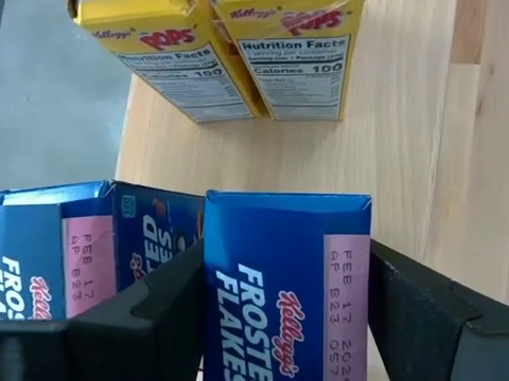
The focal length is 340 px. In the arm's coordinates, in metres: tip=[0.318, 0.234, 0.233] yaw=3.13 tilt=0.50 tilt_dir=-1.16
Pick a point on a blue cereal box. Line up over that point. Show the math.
Blue cereal box: pixel (288, 239)
Where the gripper would land: (290, 253)
Offset right in the picture ≈ 0.004 m
Offset up in the picture ≈ 0.005 m
Picture right, in the arm's axes = (cos(yaw), sin(yaw)) = (cos(3.13), sin(3.13)) = (-1.000, 0.012)
Picture up, in the arm's axes = (-sin(yaw), cos(yaw)) = (-0.012, -1.000)
Move = offset right · picture right + offset up · picture up = 0.004 · (-1.000, 0.012) + 0.005 · (-0.012, -1.000) = (-0.004, -0.005) m
Goal = tip + move = (0.318, 0.234) + (-0.004, -0.005) = (0.314, 0.229) m
Distance to move = √((-0.004)² + (-0.005)²) = 0.006 m
Lined up before moving (within 0.02 m)? 0.006 < 0.02, so yes
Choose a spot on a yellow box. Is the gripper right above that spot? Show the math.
Yellow box: pixel (158, 33)
Where the gripper would land: (290, 253)
Offset right in the picture ≈ -0.038 m
Offset up in the picture ≈ 0.069 m
Picture right, in the arm's axes = (cos(yaw), sin(yaw)) = (cos(3.13), sin(3.13)) = (-1.000, 0.012)
Picture up, in the arm's axes = (-sin(yaw), cos(yaw)) = (-0.012, -1.000)
Move = offset right · picture right + offset up · picture up = -0.038 · (-1.000, 0.012) + 0.069 · (-0.012, -1.000) = (0.037, -0.069) m
Goal = tip + move = (0.318, 0.234) + (0.037, -0.069) = (0.355, 0.165) m
Distance to move = √(0.037² + (-0.069)²) = 0.078 m
Lined up (within 0.02 m)? 0.078 ≥ 0.02, so no
